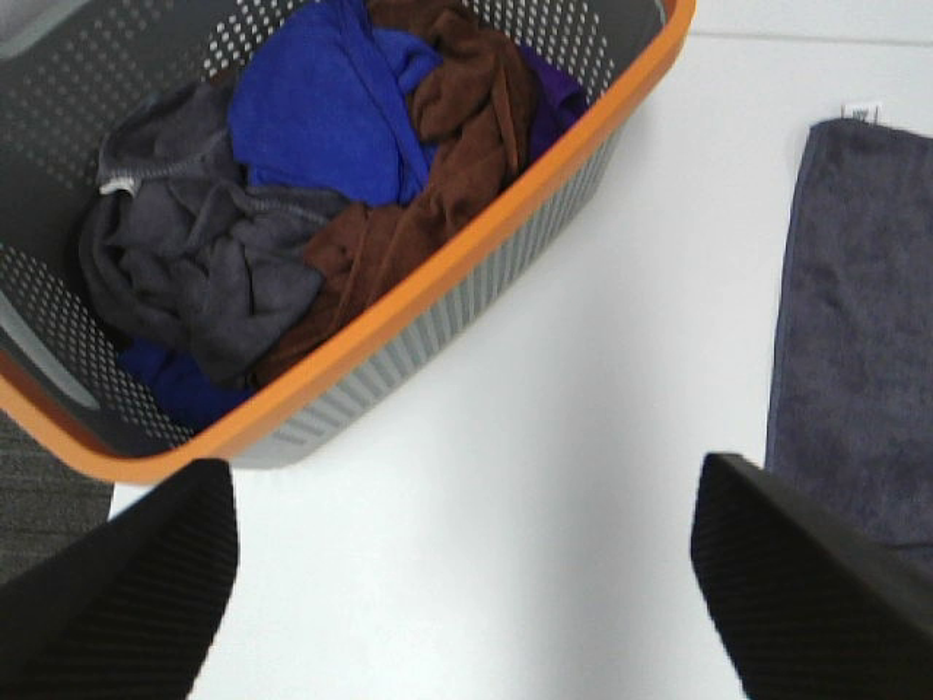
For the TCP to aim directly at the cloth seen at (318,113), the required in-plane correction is 89 mm left and 30 mm up.
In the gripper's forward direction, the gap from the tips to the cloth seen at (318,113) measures 388 mm.
